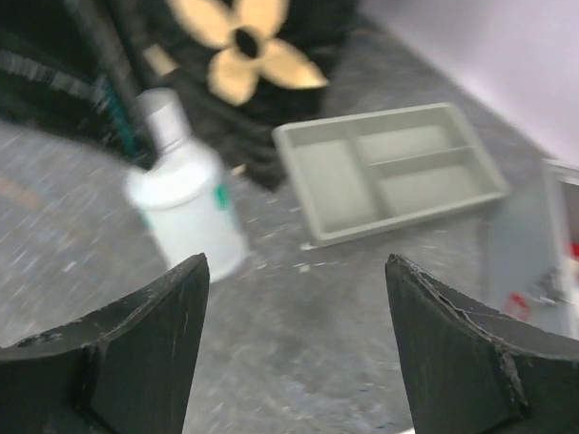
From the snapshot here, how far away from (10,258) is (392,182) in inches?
15.62

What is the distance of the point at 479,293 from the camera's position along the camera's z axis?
423 millimetres

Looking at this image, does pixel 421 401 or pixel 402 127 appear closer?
pixel 421 401

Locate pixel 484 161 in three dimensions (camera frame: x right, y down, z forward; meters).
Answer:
(0.228, -0.065, 0.475)

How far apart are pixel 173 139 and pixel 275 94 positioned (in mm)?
292

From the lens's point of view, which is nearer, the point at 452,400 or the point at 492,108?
the point at 452,400

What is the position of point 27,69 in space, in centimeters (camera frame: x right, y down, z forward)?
(-8.8, -5.0, 14.1)

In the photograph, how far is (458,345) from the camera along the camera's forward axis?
0.264 feet

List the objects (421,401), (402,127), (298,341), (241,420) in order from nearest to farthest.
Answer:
(421,401)
(241,420)
(298,341)
(402,127)

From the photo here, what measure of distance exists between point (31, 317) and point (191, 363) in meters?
0.310

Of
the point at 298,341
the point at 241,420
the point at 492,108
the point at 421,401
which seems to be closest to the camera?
the point at 421,401

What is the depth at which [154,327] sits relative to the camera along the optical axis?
0.307 ft

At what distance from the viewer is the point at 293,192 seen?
458mm

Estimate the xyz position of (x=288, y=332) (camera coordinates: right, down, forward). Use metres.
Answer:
(-0.001, 0.107, 0.382)

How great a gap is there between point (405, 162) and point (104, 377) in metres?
0.442

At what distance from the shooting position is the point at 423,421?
0.104 m

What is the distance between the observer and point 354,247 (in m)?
0.434

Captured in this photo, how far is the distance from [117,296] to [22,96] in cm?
26.8

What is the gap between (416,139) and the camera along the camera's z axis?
1.698 ft

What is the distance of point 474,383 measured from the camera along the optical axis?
0.240ft

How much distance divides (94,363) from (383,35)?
652mm

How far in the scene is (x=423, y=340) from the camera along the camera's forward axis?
103 mm

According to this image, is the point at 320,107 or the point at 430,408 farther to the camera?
the point at 320,107
